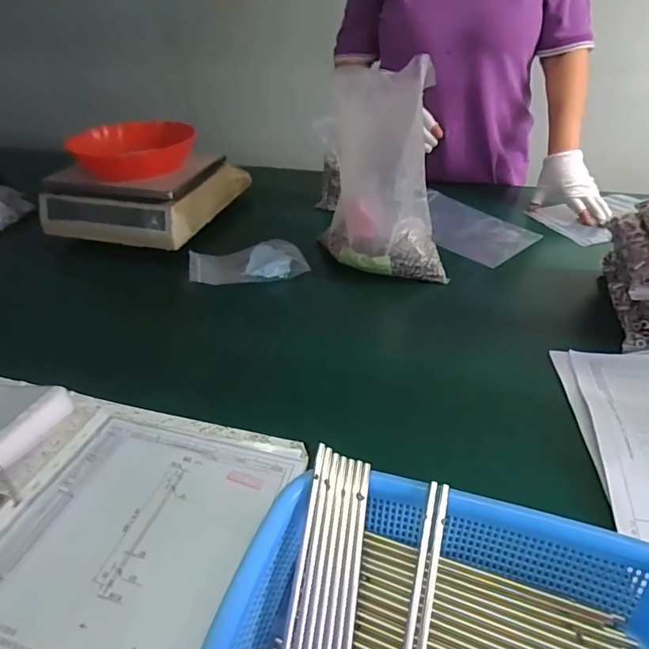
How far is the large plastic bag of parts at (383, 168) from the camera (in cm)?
71.8
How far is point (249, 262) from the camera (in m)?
0.745
